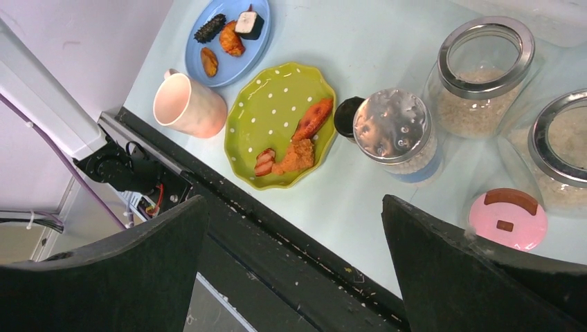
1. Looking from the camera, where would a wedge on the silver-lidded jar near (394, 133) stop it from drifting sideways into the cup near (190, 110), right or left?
left
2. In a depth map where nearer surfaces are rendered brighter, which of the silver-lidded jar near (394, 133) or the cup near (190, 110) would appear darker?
the cup
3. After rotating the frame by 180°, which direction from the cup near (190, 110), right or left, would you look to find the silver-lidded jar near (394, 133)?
left
